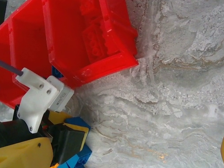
Along the approach vector, what's the offset from the TCP to the blue lego at 77,121? I need it in cm. No need to be exact. Answer in JSON.
Answer: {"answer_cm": 19}
what move, relative to the hand itself, reaches the tray at 121,26
I need it in cm. No need to be exact. Answer in JSON. Positive means right and down and forward.
Answer: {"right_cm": -2, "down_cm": -4, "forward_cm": 17}
Is the blue lego at 77,121 leftward or rightward of the gripper? Answer in JSON.
Answer: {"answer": "left"}
